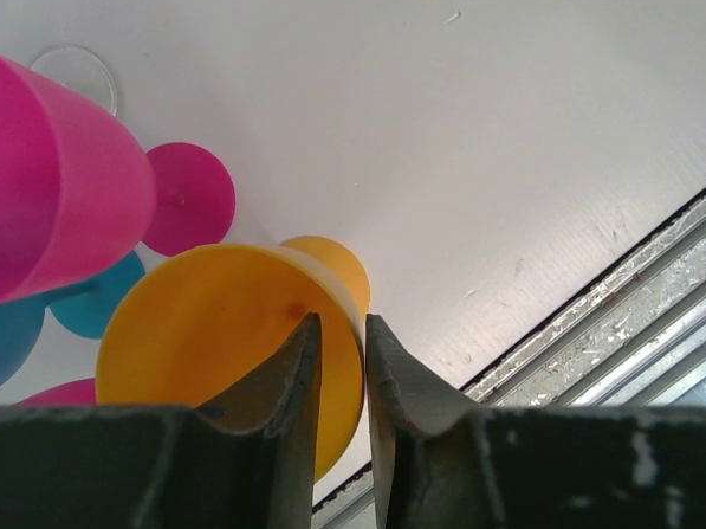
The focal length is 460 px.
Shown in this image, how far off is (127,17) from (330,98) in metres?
0.14

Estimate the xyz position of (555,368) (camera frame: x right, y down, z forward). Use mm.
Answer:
(129, 66, 292)

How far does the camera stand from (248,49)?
288 millimetres

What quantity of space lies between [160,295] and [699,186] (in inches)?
12.03

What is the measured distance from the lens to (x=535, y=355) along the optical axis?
292mm

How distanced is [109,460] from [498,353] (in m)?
0.29

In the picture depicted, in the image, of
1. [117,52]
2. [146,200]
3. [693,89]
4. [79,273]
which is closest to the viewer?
[79,273]

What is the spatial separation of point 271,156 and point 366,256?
0.287 ft

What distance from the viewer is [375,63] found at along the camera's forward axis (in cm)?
28.4

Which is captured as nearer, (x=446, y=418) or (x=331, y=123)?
(x=446, y=418)

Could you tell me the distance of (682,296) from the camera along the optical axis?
0.28 meters

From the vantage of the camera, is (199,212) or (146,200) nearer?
(146,200)

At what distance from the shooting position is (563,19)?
27.4 cm

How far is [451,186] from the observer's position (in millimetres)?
287

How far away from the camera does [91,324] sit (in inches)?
12.28

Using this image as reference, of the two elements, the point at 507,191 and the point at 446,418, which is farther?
the point at 507,191

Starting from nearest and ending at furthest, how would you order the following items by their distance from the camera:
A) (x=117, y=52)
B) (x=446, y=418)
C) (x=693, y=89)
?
(x=446, y=418) < (x=693, y=89) < (x=117, y=52)

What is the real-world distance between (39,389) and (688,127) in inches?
18.04

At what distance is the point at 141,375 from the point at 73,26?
0.866 ft

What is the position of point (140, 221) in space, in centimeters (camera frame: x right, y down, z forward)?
(-8.8, -1.8, 18.9)

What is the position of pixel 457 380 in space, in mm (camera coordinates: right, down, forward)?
(67, 75, 298)

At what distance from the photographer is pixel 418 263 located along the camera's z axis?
11.53 inches

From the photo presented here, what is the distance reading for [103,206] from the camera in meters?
0.15
